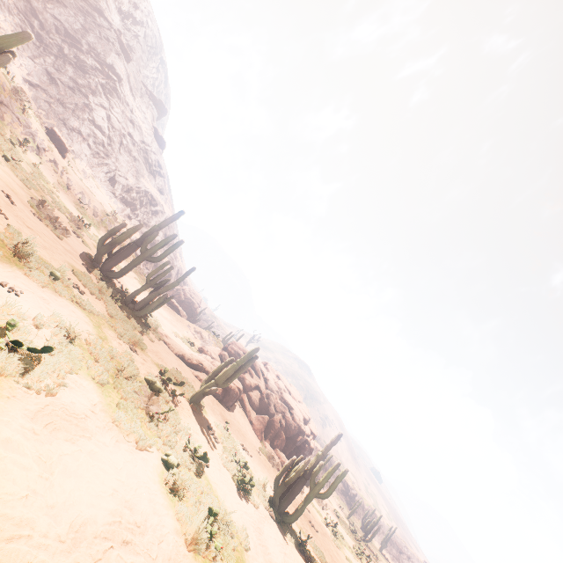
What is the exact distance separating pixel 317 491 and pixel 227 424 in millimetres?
4910

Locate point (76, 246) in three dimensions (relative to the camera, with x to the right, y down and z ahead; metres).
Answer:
(-10.68, -1.81, 14.70)

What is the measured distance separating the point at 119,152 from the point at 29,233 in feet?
132

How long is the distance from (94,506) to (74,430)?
48.4 inches

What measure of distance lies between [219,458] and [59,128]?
131ft

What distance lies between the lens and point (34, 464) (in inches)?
133

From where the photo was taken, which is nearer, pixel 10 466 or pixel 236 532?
pixel 10 466

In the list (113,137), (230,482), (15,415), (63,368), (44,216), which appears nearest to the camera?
(15,415)

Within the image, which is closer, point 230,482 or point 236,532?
point 236,532

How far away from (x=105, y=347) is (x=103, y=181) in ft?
129

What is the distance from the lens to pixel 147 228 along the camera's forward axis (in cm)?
4372

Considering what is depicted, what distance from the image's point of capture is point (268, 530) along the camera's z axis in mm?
8727

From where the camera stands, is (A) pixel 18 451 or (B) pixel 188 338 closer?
(A) pixel 18 451

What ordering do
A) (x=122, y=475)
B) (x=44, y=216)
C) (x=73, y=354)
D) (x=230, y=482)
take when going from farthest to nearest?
(x=44, y=216) → (x=230, y=482) → (x=73, y=354) → (x=122, y=475)

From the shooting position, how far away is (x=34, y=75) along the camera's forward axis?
30.8 metres

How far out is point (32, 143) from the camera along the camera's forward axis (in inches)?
797

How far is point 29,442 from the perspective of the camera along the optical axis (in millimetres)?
3553

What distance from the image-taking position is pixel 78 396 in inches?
206

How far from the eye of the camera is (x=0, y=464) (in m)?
3.02

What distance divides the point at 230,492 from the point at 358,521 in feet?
205

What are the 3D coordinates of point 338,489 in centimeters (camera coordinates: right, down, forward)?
(1127, 4132, 5591)

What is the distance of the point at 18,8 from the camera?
102 ft

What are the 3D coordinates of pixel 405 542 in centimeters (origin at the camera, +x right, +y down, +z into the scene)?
(2833, 5936, 6406)
